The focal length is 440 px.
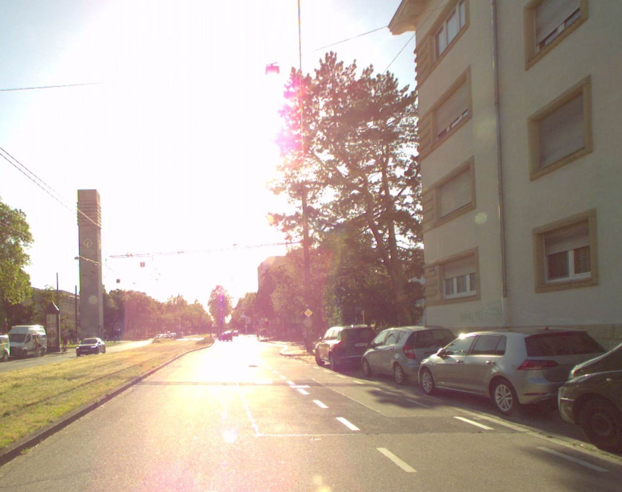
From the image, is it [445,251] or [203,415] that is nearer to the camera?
[203,415]

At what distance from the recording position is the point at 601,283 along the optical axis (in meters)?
12.0

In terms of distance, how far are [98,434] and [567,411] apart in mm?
6570

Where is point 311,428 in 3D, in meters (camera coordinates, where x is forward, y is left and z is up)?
(6.64, 0.01, -2.78)

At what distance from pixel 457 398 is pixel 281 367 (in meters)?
9.60

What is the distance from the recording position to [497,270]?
15844 mm

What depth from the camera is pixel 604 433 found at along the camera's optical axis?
19.8 ft

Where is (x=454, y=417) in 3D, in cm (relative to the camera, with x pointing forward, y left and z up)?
(778, -237, -289)

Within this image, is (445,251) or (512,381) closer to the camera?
(512,381)

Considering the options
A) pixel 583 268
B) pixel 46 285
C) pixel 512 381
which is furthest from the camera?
pixel 46 285

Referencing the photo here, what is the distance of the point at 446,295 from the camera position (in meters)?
19.3

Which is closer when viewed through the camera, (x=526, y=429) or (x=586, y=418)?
(x=586, y=418)

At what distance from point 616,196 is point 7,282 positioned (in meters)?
56.4

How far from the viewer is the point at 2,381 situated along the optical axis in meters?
11.6

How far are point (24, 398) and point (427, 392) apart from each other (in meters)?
9.03

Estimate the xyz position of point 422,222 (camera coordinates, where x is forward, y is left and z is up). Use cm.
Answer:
(2097, -449, 85)

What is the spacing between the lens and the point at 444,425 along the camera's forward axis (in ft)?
23.3

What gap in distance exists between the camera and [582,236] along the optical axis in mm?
12892

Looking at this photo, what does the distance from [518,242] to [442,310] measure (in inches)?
195

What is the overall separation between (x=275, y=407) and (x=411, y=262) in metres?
26.7

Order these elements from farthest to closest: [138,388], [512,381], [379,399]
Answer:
[138,388]
[379,399]
[512,381]

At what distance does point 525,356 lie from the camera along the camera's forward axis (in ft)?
26.2

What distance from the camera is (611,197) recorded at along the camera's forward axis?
1199 centimetres
